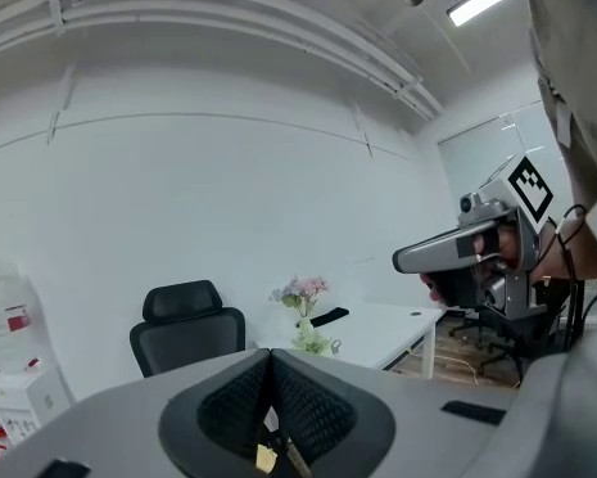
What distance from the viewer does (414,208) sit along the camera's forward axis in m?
2.049

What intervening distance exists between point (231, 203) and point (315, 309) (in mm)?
827

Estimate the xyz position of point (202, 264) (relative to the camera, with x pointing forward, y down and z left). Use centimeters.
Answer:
(89.7, 12.4, 48.5)

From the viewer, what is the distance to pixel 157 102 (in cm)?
88.0

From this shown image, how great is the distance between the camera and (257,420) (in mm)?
79

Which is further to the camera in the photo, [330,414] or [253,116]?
[253,116]

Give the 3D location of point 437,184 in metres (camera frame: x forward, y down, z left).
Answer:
(2.348, -0.744, -1.861)

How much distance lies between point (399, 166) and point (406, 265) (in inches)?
91.01

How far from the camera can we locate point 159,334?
2.176ft

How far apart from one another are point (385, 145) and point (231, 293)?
2135 millimetres

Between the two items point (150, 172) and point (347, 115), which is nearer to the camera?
point (150, 172)

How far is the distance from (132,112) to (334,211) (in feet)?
4.813

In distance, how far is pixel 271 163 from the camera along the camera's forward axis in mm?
1204

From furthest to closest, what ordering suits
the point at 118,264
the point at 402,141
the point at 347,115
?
the point at 402,141, the point at 347,115, the point at 118,264

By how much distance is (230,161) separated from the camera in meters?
1.064

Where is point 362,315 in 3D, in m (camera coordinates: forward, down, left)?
(1.151, 0.472, -0.412)

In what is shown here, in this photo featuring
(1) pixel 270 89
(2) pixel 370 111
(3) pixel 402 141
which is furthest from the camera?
(3) pixel 402 141

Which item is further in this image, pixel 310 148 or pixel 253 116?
pixel 310 148

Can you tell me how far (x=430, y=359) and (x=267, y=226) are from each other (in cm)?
122.5

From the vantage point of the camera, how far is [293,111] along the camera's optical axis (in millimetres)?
1403

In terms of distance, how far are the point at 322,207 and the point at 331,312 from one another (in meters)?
0.718

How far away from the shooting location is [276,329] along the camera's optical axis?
41.26 inches

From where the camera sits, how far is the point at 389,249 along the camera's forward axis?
66.41 inches
